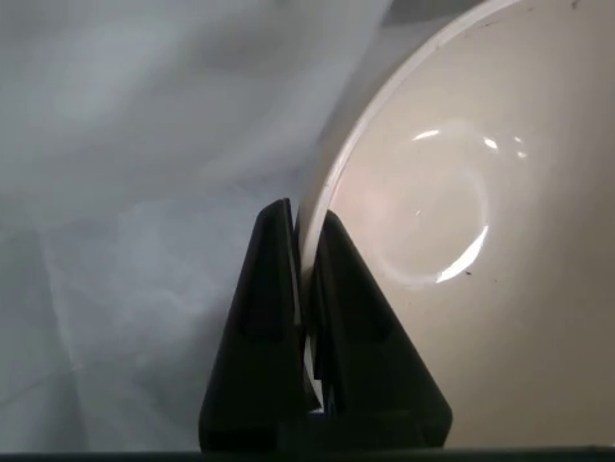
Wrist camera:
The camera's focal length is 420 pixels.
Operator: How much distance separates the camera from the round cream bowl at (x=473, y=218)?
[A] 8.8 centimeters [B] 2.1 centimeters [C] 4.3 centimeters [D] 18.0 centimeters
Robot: D
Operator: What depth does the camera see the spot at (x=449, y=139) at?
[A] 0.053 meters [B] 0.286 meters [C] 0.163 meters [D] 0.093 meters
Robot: C
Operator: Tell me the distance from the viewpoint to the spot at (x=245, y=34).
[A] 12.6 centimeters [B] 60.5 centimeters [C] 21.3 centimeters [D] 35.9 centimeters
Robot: C
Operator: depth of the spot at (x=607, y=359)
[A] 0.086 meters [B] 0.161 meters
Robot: B
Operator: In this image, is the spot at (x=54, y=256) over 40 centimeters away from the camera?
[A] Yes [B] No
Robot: A
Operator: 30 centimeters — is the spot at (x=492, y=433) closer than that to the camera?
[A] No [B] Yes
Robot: B
